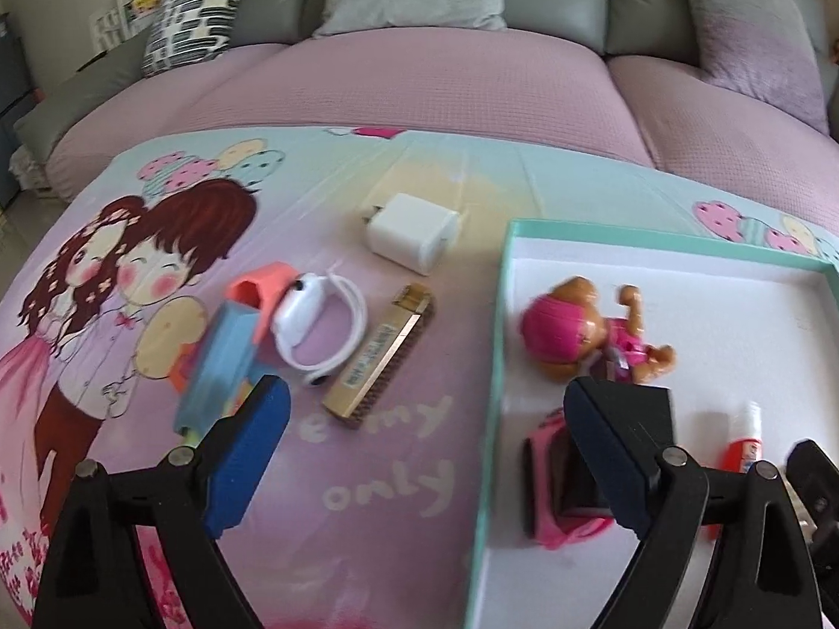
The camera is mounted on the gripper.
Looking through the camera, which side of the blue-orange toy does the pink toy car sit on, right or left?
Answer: right
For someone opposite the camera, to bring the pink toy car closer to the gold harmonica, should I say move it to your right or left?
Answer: right
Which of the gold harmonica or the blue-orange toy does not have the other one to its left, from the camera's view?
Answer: the blue-orange toy
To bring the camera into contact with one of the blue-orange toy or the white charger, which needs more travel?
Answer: the white charger
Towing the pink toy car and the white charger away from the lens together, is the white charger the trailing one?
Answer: no
